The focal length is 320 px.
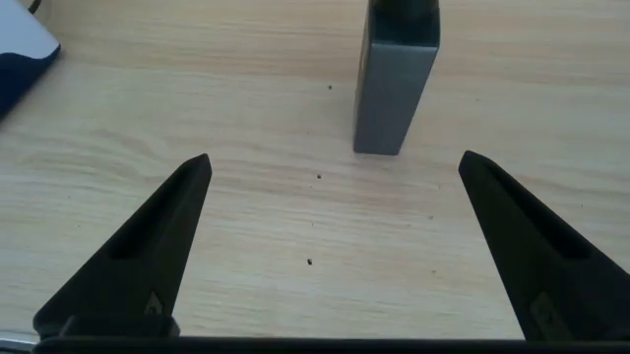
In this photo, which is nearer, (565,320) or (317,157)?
(565,320)

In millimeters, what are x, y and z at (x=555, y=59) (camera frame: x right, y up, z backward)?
(223, 107, -291)

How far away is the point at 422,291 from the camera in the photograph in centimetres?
19.9

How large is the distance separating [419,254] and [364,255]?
0.119ft

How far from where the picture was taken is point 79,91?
0.272 meters

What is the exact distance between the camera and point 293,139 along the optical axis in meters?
0.249

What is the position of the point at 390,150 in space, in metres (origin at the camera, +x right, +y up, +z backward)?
(0.057, 0.019, -0.237)

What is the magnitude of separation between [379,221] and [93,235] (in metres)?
0.192

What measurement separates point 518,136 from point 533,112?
0.031 metres

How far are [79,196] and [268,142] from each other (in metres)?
0.138

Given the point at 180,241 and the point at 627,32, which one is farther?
the point at 627,32

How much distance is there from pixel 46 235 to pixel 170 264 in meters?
0.189

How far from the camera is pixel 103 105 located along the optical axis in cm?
26.4

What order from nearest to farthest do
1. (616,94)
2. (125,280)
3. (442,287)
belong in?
(125,280), (442,287), (616,94)

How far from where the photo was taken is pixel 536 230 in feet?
0.270

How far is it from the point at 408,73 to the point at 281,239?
0.128 m

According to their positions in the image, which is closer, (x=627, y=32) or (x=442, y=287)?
(x=442, y=287)

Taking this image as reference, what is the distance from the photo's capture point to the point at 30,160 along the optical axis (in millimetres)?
239

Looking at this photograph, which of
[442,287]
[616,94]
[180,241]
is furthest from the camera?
[616,94]

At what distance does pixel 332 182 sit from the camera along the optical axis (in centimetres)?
23.3

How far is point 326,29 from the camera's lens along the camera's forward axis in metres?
0.306

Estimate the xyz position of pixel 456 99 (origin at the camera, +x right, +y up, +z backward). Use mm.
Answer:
(120, 64, -268)

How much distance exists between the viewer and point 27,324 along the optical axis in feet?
0.619
